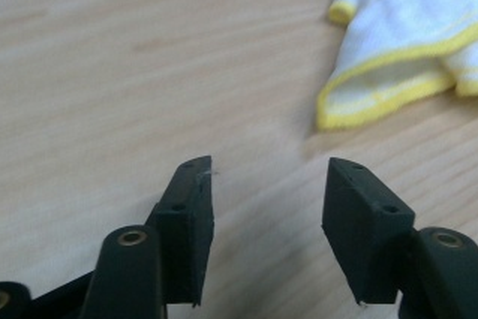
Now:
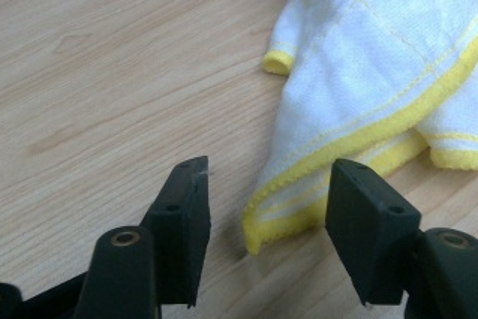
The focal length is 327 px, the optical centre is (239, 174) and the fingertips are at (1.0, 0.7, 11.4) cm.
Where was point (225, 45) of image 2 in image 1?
out of view
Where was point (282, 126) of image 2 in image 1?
[347, 47]
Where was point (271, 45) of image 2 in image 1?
out of view
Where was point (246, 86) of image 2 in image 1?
[312, 28]
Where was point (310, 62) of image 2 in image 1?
[374, 4]
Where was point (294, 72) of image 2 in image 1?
[359, 13]
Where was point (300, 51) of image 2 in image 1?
out of view
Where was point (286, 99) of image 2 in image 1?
[352, 30]
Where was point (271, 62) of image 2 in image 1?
[335, 11]
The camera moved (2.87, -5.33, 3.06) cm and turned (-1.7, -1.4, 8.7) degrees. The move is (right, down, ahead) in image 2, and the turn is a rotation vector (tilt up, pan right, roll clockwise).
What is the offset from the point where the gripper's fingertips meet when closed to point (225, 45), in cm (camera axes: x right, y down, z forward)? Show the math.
Match in image 1: out of view, so can't triangulate
Depth ≈ 16.4 cm
Right of the camera = (x − centre x) × depth ÷ focal length = (225 − 239) × 16.4 ÷ 327 = -0.7 cm
Down from the camera = (y − centre y) × depth ÷ focal length = (45 − 174) × 16.4 ÷ 327 = -6.5 cm
Offset = (right, down, depth) − fingertips = (-0.7, -6.5, 16.4) − (1.0, 0.7, 11.4) = (-1.7, -7.2, 5.0) cm
Would closing now pinch that exact spot? no
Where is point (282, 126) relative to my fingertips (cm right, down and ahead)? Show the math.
Match in image 1: (347, 47)
Lens distortion: small
With the camera's turn undone = (347, 47) rotated by (1.7, 1.4, -8.7) degrees = (336, 19)
Disparity in y = 19 − 126 = -107 px
Pixels from centre = 19 − 174 = -155 px
Depth = (focal length × move down − pixels from centre × move ahead) ÷ disparity = (327 × (-5.33) − (-155) × 3.06) ÷ (-107) = (-1742.91 − (-474.3)) ÷ (-107) = -1268.61 ÷ (-107) = 11.9 cm
Right of the camera = (x − centre x) × depth ÷ focal length = (282 − 239) × 11.9 ÷ 327 = 1.6 cm
Down from the camera = (y − centre y) × depth ÷ focal length = (126 − 174) × 11.9 ÷ 327 = -1.7 cm
Offset = (right, down, depth) − fingertips = (1.6, -1.7, 11.9) − (1.0, 0.7, 11.4) = (0.6, -2.4, 0.5) cm
Would closing now pinch that exact spot? no
